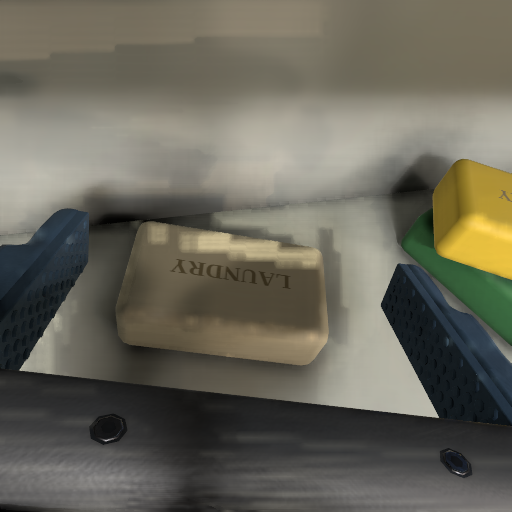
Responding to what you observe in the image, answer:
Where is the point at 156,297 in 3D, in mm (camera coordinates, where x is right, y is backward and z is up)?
(-39, -165, -16)

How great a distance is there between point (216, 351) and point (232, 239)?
50 millimetres

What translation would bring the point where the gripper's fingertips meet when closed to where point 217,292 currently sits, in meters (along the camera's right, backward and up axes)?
(-0.012, -0.019, -0.013)

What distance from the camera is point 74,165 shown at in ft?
0.608

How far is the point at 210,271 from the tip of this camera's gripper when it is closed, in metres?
0.030

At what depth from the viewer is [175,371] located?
179 millimetres

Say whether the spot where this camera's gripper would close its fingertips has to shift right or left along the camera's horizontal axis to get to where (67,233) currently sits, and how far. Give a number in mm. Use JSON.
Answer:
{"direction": "left", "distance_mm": 53}

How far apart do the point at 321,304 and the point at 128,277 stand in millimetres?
81

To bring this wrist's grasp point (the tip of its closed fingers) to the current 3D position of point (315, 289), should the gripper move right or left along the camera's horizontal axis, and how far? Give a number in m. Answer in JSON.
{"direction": "right", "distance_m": 0.030}

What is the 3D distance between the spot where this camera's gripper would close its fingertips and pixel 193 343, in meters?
0.046

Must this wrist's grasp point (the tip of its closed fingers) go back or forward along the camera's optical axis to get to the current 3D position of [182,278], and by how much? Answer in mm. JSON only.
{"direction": "forward", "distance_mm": 20}

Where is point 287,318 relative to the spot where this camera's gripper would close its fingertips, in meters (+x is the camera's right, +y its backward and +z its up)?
(0.017, -0.019, -0.023)

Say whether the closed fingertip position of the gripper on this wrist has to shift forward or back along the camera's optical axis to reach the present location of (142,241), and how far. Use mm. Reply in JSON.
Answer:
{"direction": "forward", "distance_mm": 28}

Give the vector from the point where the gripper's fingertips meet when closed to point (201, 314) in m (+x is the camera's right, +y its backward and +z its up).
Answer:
(-0.018, -0.012, -0.021)

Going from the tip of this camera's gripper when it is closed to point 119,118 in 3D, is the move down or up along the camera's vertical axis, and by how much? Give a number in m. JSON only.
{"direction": "up", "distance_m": 0.059}

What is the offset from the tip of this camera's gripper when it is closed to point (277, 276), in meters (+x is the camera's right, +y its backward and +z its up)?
(0.013, -0.031, -0.007)

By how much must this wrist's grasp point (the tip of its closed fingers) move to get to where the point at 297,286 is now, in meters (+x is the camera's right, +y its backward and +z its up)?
(0.022, -0.030, -0.011)

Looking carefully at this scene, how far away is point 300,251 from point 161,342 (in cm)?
7.4

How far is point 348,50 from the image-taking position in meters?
0.183

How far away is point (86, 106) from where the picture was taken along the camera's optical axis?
16.5 cm
